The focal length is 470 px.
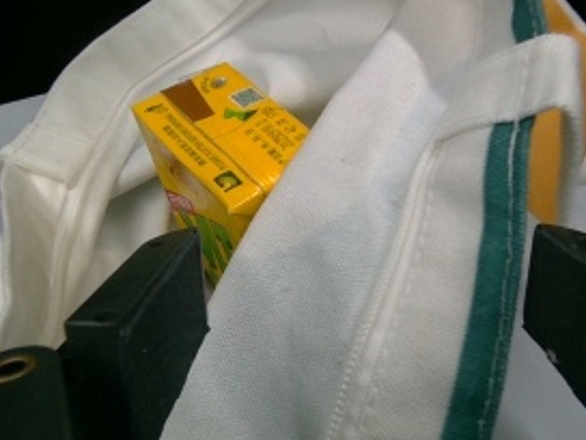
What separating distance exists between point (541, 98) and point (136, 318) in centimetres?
7.9

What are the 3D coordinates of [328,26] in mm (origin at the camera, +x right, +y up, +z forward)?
(19, 100, 243)

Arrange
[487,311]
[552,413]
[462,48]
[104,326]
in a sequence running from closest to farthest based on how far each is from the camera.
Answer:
[104,326] < [487,311] < [462,48] < [552,413]

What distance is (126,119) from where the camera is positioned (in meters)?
0.22

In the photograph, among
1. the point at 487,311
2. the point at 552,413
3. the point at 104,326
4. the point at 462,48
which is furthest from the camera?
the point at 552,413

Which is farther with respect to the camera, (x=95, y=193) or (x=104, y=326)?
(x=95, y=193)

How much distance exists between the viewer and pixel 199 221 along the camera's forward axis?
0.16 m

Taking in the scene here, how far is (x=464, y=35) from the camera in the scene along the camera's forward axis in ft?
0.39

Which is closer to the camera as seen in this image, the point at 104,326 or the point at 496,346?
the point at 104,326

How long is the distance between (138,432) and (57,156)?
17.5 cm

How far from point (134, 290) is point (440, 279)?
0.06 m

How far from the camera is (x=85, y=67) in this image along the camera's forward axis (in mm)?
224

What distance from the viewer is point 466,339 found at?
0.294ft

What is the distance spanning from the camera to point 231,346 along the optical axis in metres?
0.11

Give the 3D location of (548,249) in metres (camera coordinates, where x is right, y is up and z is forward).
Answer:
(0.048, -0.005, 0.084)

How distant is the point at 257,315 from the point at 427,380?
0.129ft

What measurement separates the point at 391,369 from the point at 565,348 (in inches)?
1.29

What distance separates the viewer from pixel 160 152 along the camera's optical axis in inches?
6.32

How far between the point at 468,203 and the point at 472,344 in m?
0.03

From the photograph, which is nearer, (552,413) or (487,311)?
(487,311)

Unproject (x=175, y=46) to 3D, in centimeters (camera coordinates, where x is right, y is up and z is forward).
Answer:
(-5.9, 8.9, 24.4)

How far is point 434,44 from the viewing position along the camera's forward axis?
12.5cm

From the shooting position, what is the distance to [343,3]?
24.3 centimetres
